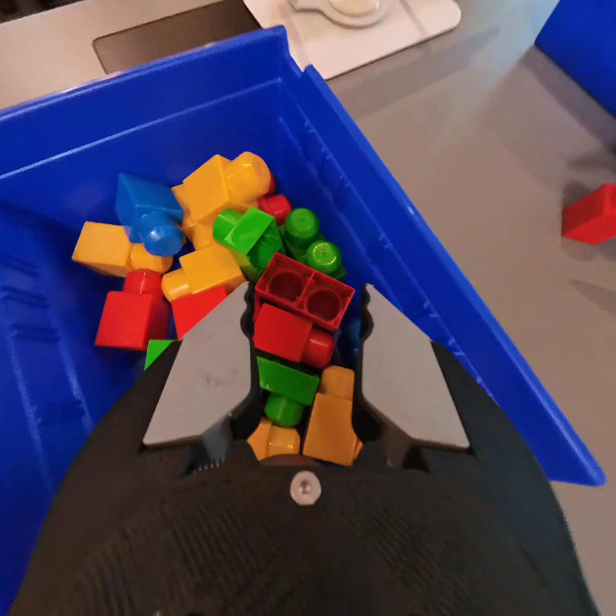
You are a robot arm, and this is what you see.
The spot at pixel (226, 401) appears at a camera distance of 0.070 meters.
The spot at pixel (13, 89) lies at roughly 0.262 meters from the camera.
Between the spot at pixel (615, 17) and the spot at pixel (446, 399), the one more in the foreground is the spot at pixel (446, 399).
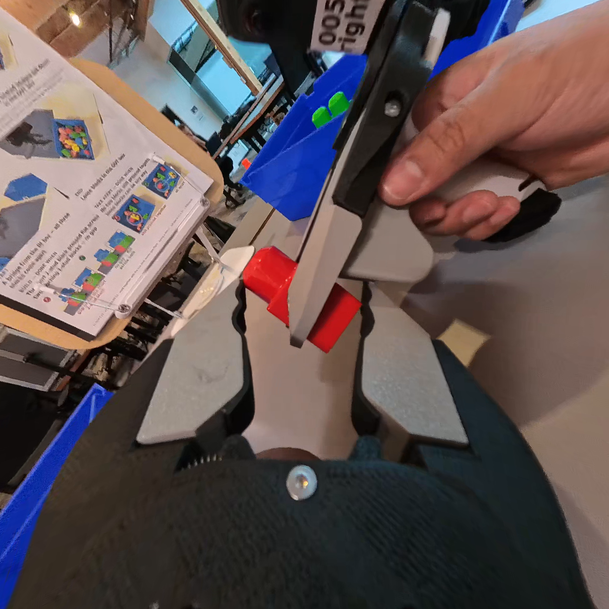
The spot at pixel (326, 0) appears at a camera distance of 0.115 meters.
The spot at pixel (253, 134) lies at roughly 2.726 meters from the camera.
Between the spot at pixel (116, 372) and the spot at pixel (337, 356), the one more in the foreground is the spot at pixel (337, 356).
